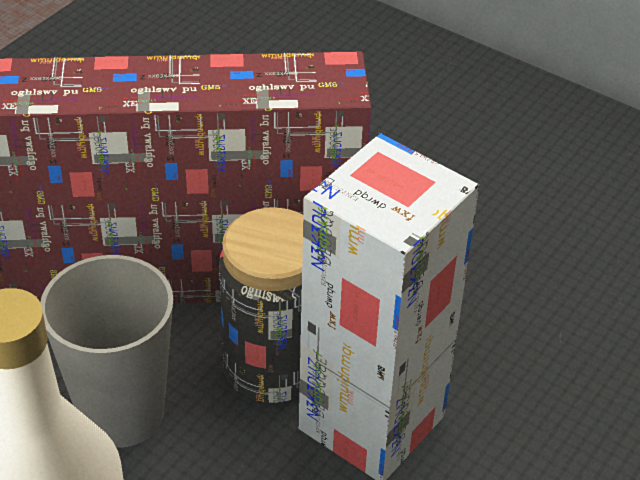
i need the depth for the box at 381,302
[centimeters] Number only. 73.1
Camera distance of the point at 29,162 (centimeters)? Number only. 84.5
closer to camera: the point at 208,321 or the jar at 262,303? jar at 262,303
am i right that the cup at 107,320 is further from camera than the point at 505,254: No.
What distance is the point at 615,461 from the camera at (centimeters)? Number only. 86.1
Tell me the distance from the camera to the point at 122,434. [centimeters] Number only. 84.6
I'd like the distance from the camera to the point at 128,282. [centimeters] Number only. 83.8
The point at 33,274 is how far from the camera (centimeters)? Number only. 91.8
